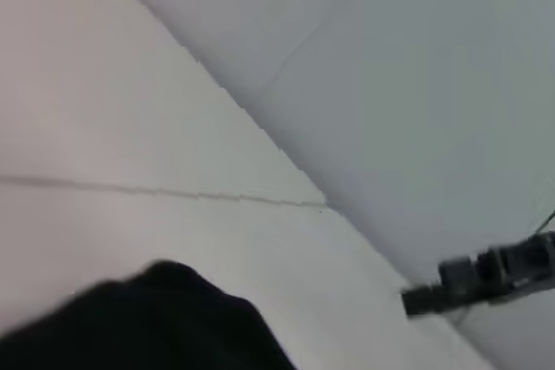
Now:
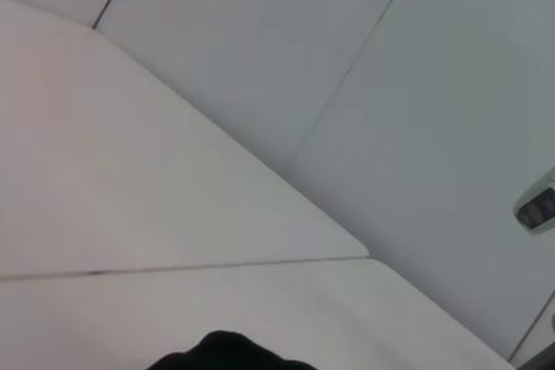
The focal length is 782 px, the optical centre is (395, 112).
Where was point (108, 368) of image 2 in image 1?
[40, 281]
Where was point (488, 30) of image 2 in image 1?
out of view
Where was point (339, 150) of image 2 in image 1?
[311, 92]
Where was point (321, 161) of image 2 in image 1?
[291, 101]
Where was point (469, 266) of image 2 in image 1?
[426, 229]
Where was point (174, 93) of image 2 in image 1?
[147, 6]
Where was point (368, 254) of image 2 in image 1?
[325, 202]
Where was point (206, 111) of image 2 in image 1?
[179, 31]
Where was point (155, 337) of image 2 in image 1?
[94, 255]
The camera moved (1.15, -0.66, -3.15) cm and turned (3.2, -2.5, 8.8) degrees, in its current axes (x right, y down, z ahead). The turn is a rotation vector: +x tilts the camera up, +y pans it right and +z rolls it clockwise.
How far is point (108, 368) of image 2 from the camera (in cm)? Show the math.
Same point in image 1: (40, 281)
Lens distortion: small
With the camera's turn undone = (40, 281) rotated by (-3.2, 2.5, -8.8) degrees = (108, 374)
Shift in y = 374 - 368 = 6 px, too small to triangulate
Depth by eye ≈ 44.8 cm
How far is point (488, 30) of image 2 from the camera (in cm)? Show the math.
Same point in image 1: out of view, so can't triangulate
Depth by eye ≈ 92.4 cm
